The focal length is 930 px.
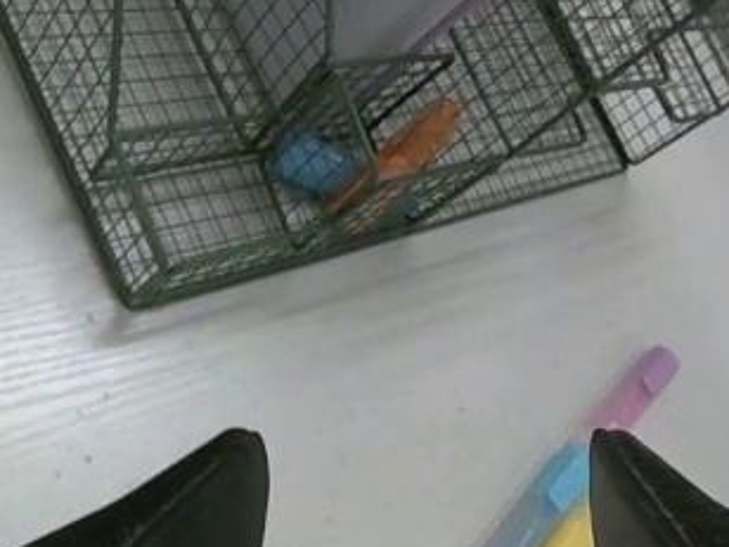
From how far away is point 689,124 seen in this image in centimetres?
72.2

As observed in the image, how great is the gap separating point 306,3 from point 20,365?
0.729 feet

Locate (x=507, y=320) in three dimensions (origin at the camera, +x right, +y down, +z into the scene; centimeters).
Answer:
(8.4, 2.8, 53.8)

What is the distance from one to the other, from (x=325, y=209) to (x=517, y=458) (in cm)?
17.0

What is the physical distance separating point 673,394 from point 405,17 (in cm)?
31.1

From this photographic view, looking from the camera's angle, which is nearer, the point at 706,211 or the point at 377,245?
the point at 377,245

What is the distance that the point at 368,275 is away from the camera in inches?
19.63

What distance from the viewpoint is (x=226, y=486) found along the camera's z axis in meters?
0.124

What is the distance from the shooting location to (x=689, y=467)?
57.2 cm

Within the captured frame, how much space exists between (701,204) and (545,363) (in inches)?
9.88

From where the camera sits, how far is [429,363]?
495mm

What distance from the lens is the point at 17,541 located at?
14.02 inches

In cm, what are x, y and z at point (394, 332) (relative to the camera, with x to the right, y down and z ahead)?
(1.6, 3.2, 49.1)

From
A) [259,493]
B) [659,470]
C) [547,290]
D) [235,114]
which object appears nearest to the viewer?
[659,470]

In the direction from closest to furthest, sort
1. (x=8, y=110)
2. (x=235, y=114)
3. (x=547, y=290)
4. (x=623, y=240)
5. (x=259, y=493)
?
1. (x=259, y=493)
2. (x=8, y=110)
3. (x=235, y=114)
4. (x=547, y=290)
5. (x=623, y=240)

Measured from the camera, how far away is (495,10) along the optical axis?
2.138ft

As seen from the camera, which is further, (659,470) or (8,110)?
(8,110)

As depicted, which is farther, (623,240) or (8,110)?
(623,240)

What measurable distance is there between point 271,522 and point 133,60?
0.766 feet

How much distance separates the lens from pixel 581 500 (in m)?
0.501

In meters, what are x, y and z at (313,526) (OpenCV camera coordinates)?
(-0.023, 0.116, 0.421)

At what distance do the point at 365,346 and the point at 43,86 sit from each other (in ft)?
0.632

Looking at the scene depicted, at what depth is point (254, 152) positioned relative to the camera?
0.488 meters
